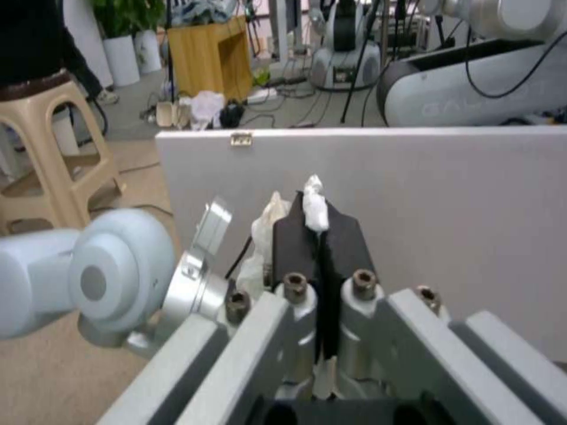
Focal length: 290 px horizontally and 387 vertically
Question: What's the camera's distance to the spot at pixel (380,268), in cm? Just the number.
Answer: 64.5

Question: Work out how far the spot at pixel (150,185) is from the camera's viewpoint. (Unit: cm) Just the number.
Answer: 150.8

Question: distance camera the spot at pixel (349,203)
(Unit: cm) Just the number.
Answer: 60.2

